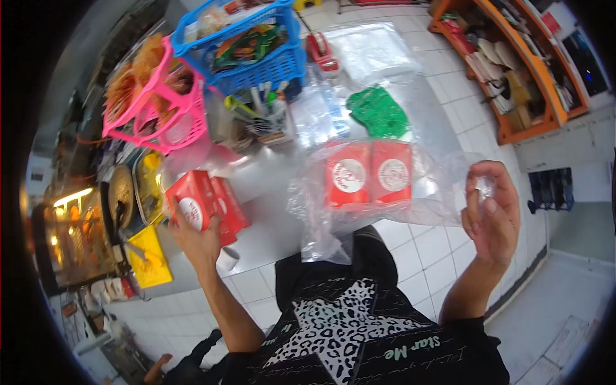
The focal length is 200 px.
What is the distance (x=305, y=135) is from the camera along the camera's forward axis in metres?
0.544

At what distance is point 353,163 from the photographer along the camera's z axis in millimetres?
483

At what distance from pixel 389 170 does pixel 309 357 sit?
0.445 meters

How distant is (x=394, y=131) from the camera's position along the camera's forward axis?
537 mm

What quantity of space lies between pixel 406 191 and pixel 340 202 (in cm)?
18.7

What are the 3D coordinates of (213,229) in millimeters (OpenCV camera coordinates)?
(-214, 71, 313)

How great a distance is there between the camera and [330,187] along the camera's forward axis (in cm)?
47.6

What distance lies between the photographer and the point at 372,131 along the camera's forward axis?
0.563 m

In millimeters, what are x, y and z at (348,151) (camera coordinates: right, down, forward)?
(47, -101, 491)

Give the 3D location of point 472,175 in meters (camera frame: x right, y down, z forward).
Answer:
(0.166, -0.018, 0.185)

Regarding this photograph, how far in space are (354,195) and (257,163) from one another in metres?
0.481

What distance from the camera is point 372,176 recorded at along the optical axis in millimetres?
499

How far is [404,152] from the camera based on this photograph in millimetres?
498

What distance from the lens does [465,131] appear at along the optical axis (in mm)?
1352

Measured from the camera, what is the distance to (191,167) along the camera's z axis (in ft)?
1.584

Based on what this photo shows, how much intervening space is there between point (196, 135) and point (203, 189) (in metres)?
0.309
